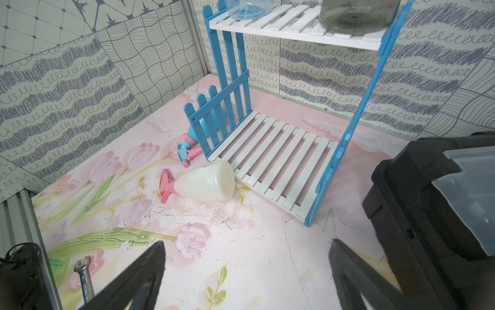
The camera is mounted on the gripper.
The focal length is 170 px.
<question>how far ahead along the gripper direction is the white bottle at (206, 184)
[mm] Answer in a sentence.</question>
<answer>Depth-wise, along the approach, the white bottle at (206, 184) lies in front of the fingers by 217 mm.</answer>
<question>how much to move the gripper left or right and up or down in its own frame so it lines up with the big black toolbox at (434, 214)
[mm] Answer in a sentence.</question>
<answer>The gripper should go 216 mm to the right and 62 mm down.</answer>
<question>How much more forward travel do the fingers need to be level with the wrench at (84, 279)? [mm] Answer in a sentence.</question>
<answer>Along where the gripper points, the separation between its tips and the wrench at (84, 279) is 130 mm.</answer>
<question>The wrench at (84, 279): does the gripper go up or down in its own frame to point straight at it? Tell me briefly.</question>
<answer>Go down.</answer>
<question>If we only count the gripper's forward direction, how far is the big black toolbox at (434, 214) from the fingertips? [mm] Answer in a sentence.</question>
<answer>The forward offset of the big black toolbox at (434, 214) from the gripper's fingertips along the tool axis is 87 mm.</answer>
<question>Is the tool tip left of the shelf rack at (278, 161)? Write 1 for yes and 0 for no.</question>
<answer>1</answer>
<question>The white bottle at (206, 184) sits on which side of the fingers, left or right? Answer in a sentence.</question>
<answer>To line up with the white bottle at (206, 184), the gripper must shift left.</answer>
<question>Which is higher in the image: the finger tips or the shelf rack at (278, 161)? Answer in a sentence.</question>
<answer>The shelf rack at (278, 161) is higher in the image.</answer>
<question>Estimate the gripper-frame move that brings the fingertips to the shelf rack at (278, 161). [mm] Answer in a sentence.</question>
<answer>Shift 79 mm to the right, 121 mm down and 307 mm forward.</answer>
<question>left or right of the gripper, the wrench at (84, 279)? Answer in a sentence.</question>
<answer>Horizontally, the wrench at (84, 279) is offset from the gripper to the left.</answer>
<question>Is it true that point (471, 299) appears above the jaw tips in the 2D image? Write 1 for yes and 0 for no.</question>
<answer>0.</answer>
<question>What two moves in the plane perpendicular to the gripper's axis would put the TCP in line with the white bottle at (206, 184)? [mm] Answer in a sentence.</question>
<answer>The gripper should go 79 mm to the left and 121 mm down.</answer>
